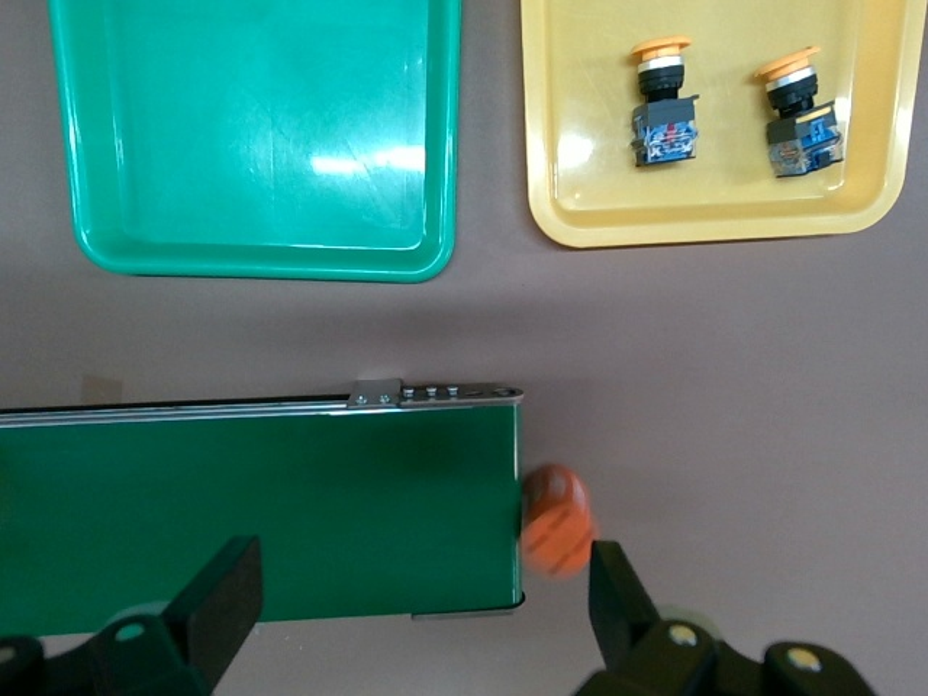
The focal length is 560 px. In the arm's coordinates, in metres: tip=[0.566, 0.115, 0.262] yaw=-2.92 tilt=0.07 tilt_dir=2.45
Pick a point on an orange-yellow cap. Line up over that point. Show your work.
Orange-yellow cap: at (785, 65)
Spot straight below the gripper: (434, 368)
Offset right in the image ≈ 0.235 m
Offset up in the image ≈ 0.206 m
Image right, in the arm's axes = (cos(yaw), sin(yaw)) = (cos(-2.92), sin(-2.92)) = (-0.976, -0.220)
Image up, in the arm's axes = (-sin(yaw), cos(yaw)) = (0.220, -0.976)
Move = offset right × image right + offset up × image up = 0.235 × (-0.976, -0.220) + 0.206 × (0.220, -0.976) = (-0.184, -0.253) m
Target = tip + move = (0.566, 0.115) + (-0.184, -0.253) = (0.382, -0.138) m
Distance to move = √((-0.184)² + (-0.253)²) = 0.313 m
Lined up already (within 0.02 m)? 0.313 ≥ 0.02, so no
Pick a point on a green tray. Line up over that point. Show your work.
Green tray: at (255, 138)
Spot straight below the gripper: (434, 368)
Offset right in the image ≈ -0.120 m
Offset up in the image ≈ 0.165 m
Image right, in the arm's axes = (cos(yaw), sin(yaw)) = (cos(-2.92), sin(-2.92)) = (-0.976, -0.220)
Image up, in the arm's axes = (-sin(yaw), cos(yaw)) = (0.220, -0.976)
Move = offset right × image right + offset up × image up = -0.120 × (-0.976, -0.220) + 0.165 × (0.220, -0.976) = (0.153, -0.135) m
Target = tip + move = (0.566, 0.115) + (0.153, -0.135) = (0.719, -0.020) m
Distance to move = √(0.153² + (-0.135)²) = 0.204 m
Lined up already (within 0.02 m)? 0.204 ≥ 0.02, so no
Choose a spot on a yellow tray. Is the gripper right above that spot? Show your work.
Yellow tray: at (590, 199)
Spot straight below the gripper: (434, 368)
Offset right in the image ≈ 0.115 m
Offset up in the image ≈ 0.124 m
Image right, in the arm's axes = (cos(yaw), sin(yaw)) = (cos(-2.92), sin(-2.92)) = (-0.976, -0.220)
Image up, in the arm's axes = (-sin(yaw), cos(yaw)) = (0.220, -0.976)
Move = offset right × image right + offset up × image up = 0.115 × (-0.976, -0.220) + 0.124 × (0.220, -0.976) = (-0.085, -0.146) m
Target = tip + move = (0.566, 0.115) + (-0.085, -0.146) = (0.481, -0.031) m
Distance to move = √((-0.085)² + (-0.146)²) = 0.169 m
Lined up (within 0.02 m)? 0.169 ≥ 0.02, so no
